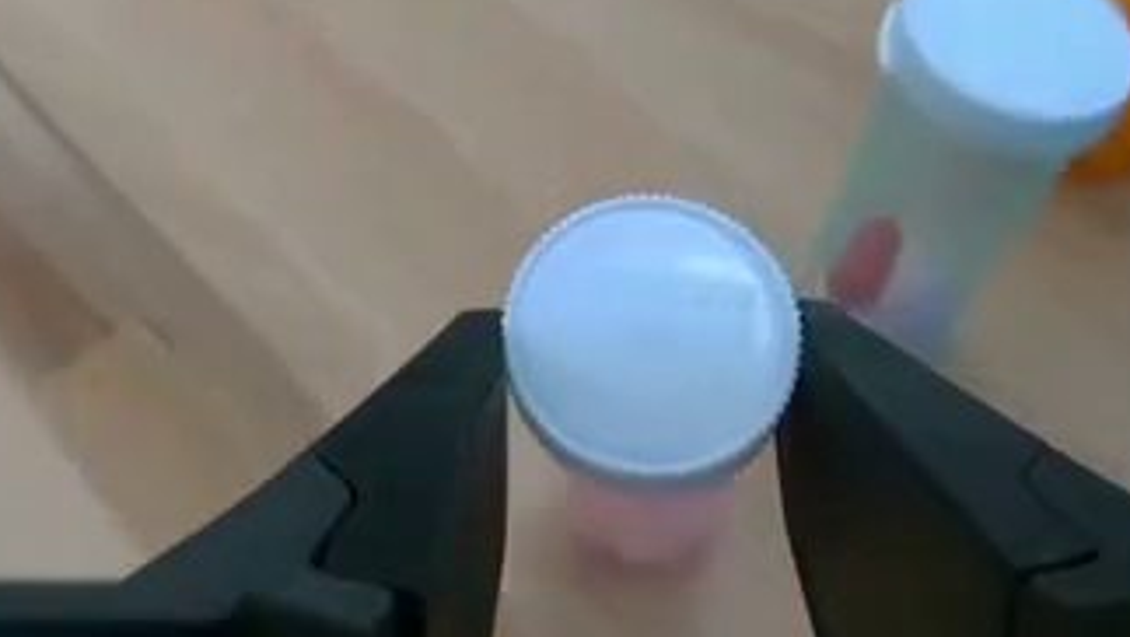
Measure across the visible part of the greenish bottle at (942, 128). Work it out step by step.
Actual size ≈ 2.4 cm
Edges: (880, 85), (1046, 201)
Size in the image = √((1046 − 880)² + (201 − 85)²) = 203 px
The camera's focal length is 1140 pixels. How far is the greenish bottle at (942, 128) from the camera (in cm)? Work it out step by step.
Depth = focal length × actual size / size in the image = 1140 × 2.4 / 203 = 13.5 cm
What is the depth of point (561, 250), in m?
0.10
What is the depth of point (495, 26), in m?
0.21
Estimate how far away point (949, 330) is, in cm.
16.6
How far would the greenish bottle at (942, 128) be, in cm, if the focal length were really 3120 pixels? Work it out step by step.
Depth = focal length × actual size / size in the image = 3120 × 2.4 / 203 = 36.9 cm
